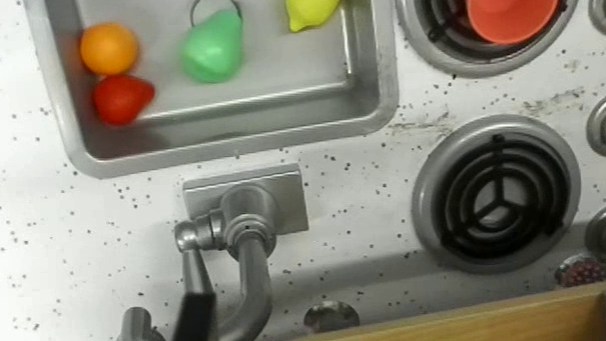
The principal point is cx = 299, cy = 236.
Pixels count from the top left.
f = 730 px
Relative to the camera, where is the pear? Axes are x right, y down, z forward; units are cm. -> (-5.9, -13.4, 53.5)
